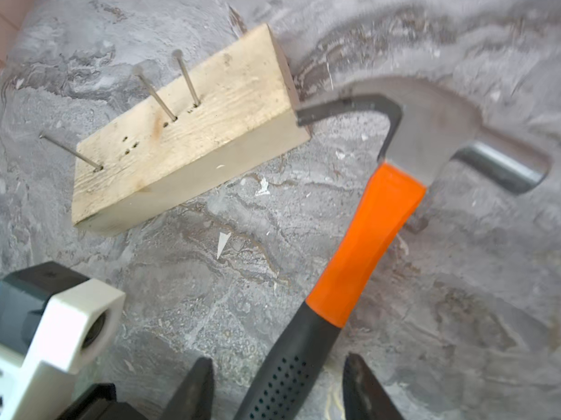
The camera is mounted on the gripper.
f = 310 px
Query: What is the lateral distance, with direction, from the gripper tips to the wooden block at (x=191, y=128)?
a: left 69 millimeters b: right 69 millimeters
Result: a
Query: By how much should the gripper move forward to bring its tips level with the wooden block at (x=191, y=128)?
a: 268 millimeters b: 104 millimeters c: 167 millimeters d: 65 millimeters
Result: c
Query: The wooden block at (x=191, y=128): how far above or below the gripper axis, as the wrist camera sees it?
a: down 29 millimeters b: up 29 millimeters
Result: b
